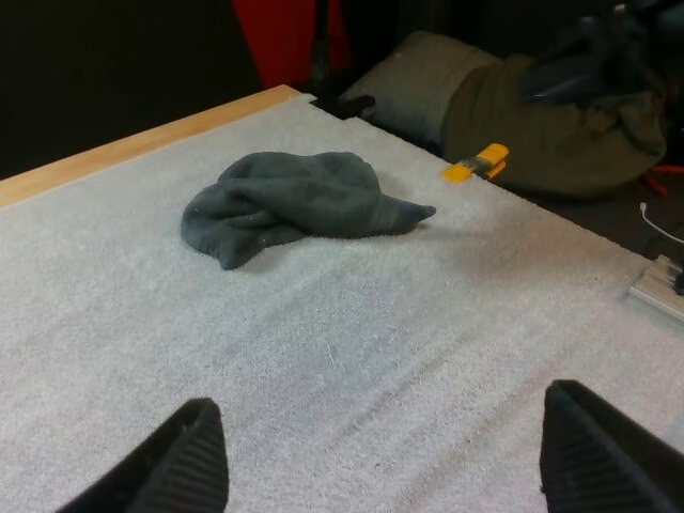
Input: Report the depth value at the crumpled towel at (290, 203). Measure in metres. Format: JSON
Output: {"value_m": 0.59}
Input: Can you tell how far the spot at (285, 173) is from the camera? Measure in metres. Format: JSON
Output: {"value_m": 0.62}
Input: Please tell me the depth of the spot at (493, 68) as seen from the camera. Measure in metres. Format: JSON
Output: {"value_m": 1.14}
